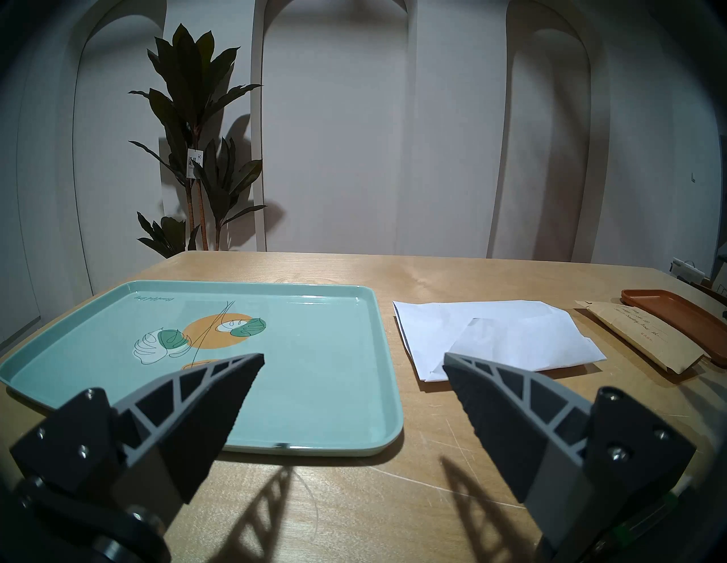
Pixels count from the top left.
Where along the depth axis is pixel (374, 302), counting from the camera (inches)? Approximately 12.5 inches
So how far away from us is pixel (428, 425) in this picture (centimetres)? Approximately 17.4 centimetres
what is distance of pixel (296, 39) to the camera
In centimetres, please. Approximately 130.2 centimetres
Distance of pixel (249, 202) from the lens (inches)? Approximately 54.5 inches
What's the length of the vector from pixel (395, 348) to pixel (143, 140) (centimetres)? Approximately 190.7 centimetres
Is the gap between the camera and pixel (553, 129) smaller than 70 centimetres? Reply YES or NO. NO
